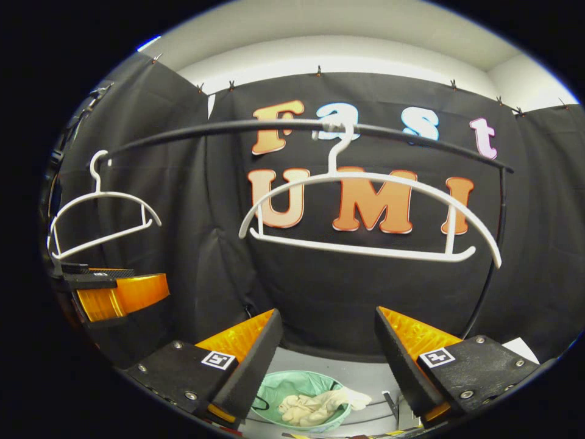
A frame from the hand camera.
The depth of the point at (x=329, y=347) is 953 millimeters.
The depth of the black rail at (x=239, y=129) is 241 millimeters.
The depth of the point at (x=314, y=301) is 950 millimeters.
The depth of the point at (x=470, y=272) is 634 millimeters.
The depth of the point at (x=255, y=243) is 1044 millimeters.
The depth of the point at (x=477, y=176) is 590 millimeters.
